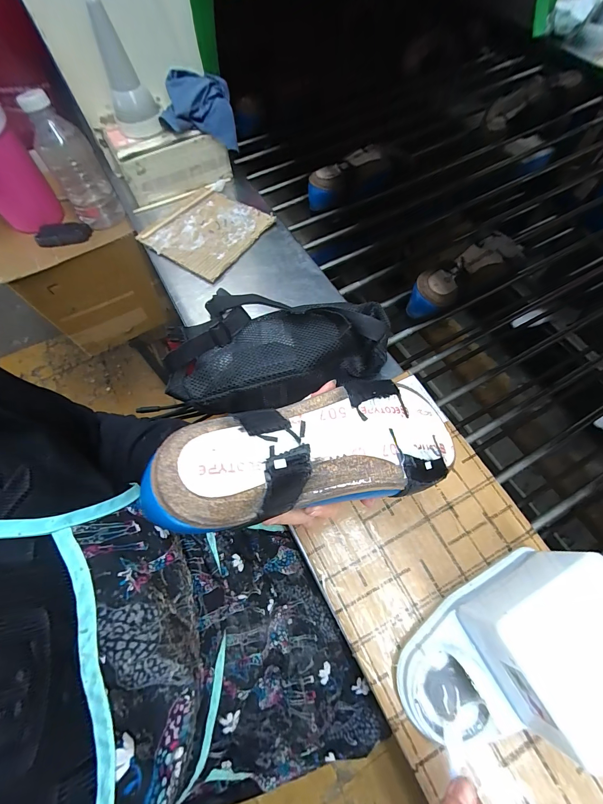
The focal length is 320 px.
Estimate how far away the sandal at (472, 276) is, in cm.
53.0
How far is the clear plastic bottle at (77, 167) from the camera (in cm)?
63.9
